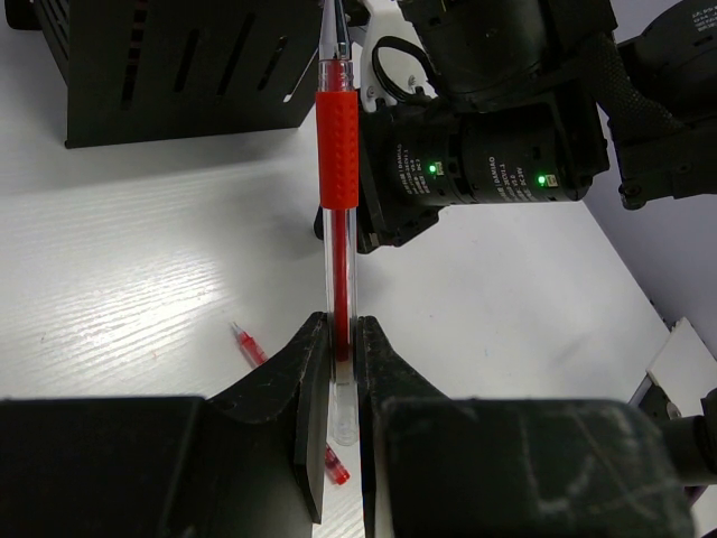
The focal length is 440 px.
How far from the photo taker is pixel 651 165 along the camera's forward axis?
17.5 centimetres

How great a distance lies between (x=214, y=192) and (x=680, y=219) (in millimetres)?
640

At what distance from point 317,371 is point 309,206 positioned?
0.926 ft

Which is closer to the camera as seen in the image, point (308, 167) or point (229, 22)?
point (229, 22)

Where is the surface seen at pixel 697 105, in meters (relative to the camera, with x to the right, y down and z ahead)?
(0.127, -0.064, 0.164)

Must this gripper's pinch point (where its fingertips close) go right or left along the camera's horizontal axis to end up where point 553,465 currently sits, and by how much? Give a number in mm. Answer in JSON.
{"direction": "right", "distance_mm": 20}

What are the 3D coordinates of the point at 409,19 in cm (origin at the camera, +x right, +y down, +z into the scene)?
(1.9, -10.4, 17.8)

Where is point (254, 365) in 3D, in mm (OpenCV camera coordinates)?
(-69, 59, 283)

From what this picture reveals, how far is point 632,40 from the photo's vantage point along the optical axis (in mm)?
197

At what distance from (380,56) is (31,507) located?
0.890 feet

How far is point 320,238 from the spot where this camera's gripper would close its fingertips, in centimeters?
20.7

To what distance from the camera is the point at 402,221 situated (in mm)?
277

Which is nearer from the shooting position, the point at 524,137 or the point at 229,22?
the point at 524,137

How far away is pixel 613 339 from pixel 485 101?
1.483ft

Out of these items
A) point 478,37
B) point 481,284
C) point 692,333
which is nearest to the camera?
point 478,37

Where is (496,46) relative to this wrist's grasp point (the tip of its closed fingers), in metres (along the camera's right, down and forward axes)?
(0.059, -0.106, 0.021)

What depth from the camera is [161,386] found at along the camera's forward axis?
249 mm

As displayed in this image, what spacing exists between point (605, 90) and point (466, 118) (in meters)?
0.067

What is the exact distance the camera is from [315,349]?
10.8cm

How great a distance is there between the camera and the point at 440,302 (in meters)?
0.399

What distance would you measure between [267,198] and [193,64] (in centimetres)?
10.9

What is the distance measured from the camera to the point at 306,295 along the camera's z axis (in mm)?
327

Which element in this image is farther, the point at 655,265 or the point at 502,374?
the point at 655,265

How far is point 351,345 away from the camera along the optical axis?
0.123 m

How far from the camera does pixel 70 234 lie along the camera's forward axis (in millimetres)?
258

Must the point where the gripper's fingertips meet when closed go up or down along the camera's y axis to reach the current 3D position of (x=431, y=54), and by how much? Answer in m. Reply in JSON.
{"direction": "up", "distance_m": 0.110}

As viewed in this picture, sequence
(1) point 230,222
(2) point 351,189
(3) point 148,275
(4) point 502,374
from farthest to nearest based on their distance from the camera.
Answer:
(4) point 502,374 > (1) point 230,222 > (3) point 148,275 > (2) point 351,189
